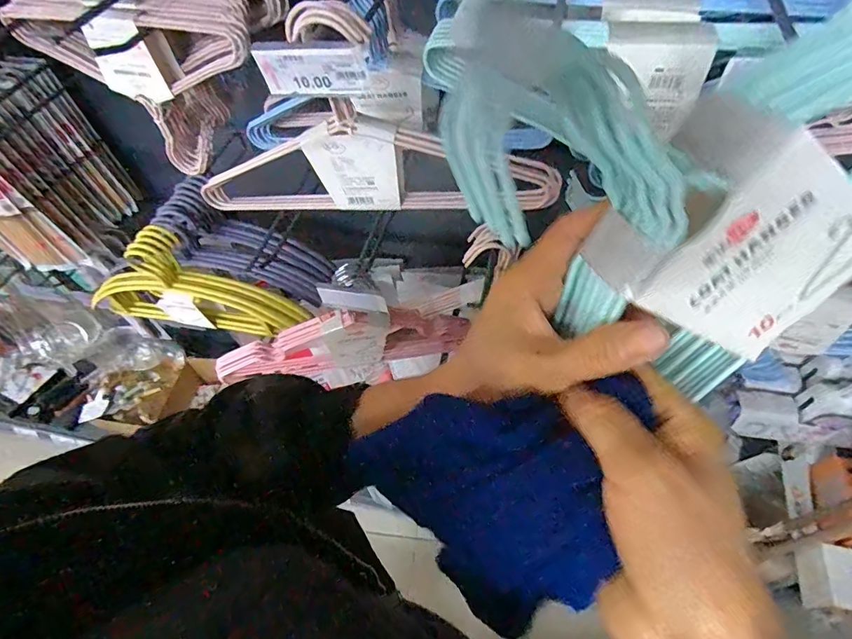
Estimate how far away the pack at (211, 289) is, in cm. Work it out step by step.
Endpoints: (99, 285), (310, 318)
Physical span ≈ 34.5 cm
Span in pixels = √((310 - 99)² + (318 - 285)²) = 214 px
Focal length ≈ 470 px
Distance = focal length × physical span / span in pixels = 470 × 34.5 / 214 = 75.8 cm
